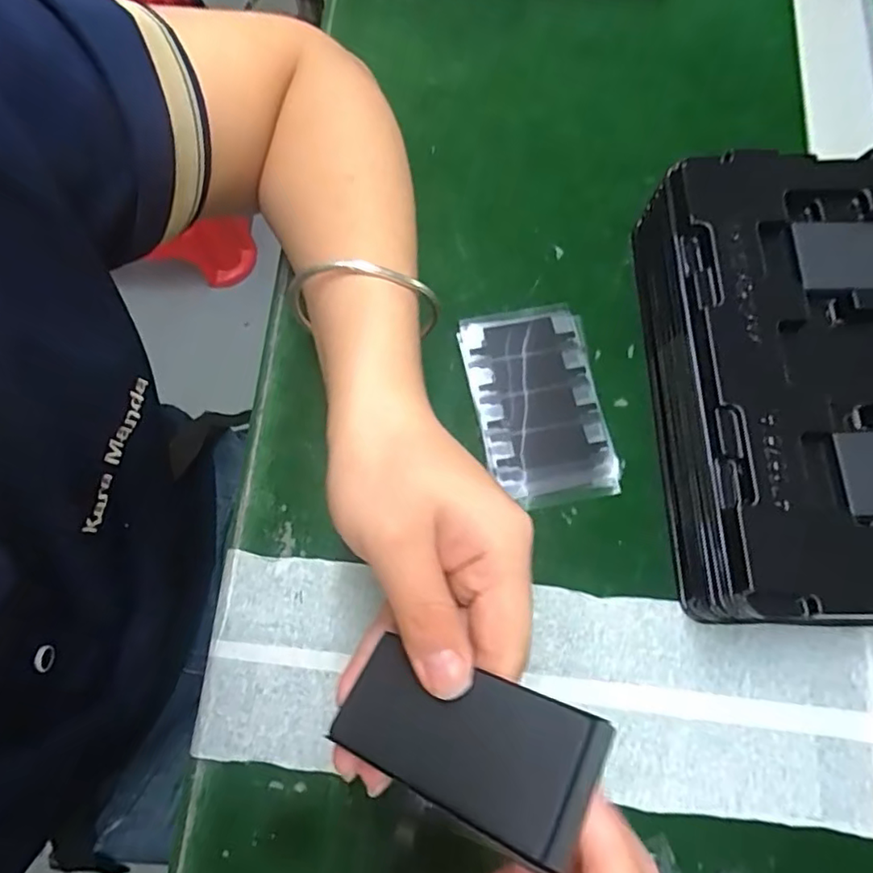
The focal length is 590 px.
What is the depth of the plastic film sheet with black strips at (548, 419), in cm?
30.7
